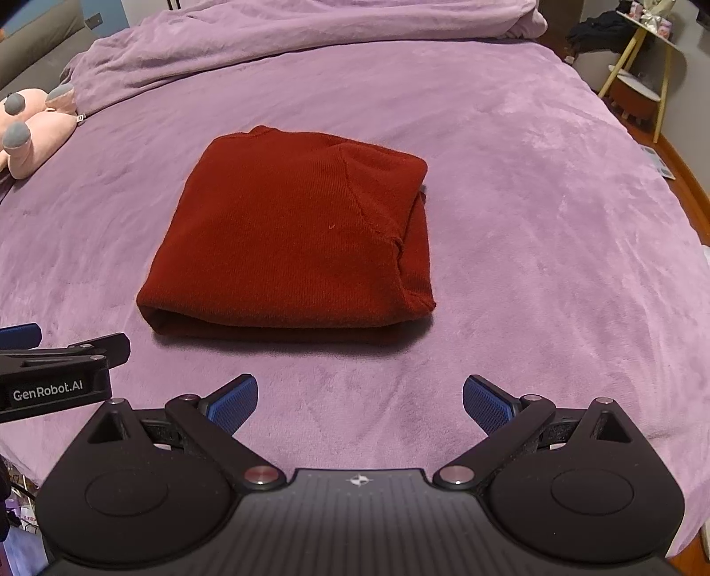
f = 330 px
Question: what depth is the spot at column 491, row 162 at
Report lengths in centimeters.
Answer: 35.2 cm

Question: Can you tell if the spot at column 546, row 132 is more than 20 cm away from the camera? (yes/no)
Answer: Yes

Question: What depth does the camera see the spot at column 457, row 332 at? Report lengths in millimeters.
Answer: 248 mm

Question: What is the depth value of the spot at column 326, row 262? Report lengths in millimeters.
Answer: 236 mm

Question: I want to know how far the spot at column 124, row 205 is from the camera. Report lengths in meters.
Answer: 0.372 m

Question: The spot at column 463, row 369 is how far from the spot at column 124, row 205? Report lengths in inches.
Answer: 18.7 in

